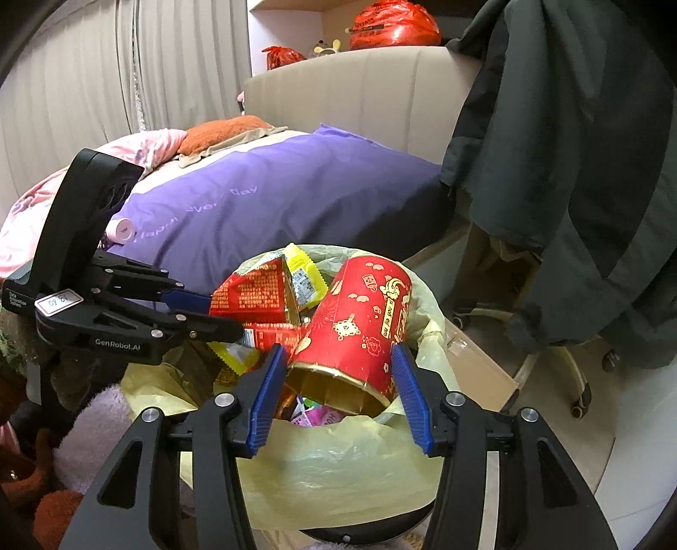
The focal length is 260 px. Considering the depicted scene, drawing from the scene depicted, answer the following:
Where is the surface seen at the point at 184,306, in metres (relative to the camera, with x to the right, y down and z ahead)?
(-0.123, 0.018, 0.182)

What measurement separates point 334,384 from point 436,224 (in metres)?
0.504

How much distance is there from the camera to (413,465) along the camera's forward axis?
9.0cm

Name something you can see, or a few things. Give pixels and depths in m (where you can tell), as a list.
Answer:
- red paper cup (360, 330): 0.124 m
- purple duvet (275, 203): 0.406 m
- yellow bag (339, 461): 0.087 m
- cardboard box (478, 368): 0.399 m
- dark jacket (563, 169)

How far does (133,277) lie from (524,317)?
1.660 feet

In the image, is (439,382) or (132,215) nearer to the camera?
(439,382)

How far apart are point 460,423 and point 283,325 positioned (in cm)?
13.6

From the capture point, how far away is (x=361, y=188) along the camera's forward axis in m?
0.429

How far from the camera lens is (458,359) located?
1.380ft

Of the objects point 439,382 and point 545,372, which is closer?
point 439,382

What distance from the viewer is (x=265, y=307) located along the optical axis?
17.4cm

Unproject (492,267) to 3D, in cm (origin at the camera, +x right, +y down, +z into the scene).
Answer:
(67.1, -7.0, 99.8)

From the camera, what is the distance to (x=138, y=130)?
1353 millimetres

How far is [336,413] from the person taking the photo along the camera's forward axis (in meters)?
0.171

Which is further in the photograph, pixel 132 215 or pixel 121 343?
pixel 132 215

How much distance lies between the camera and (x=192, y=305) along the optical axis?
0.609 ft

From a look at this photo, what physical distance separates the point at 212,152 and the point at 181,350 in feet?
2.983

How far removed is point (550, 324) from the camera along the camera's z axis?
0.285 meters
